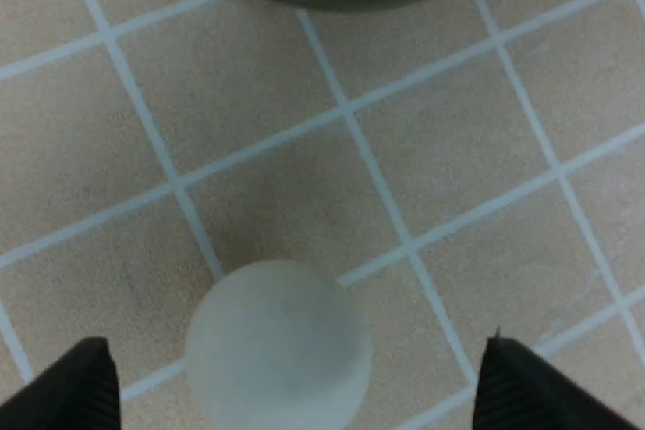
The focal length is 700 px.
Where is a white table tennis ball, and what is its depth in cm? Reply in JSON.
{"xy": [278, 351], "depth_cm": 14.2}
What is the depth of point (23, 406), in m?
0.091
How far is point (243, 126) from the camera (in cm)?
18.0
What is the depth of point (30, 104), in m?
0.169
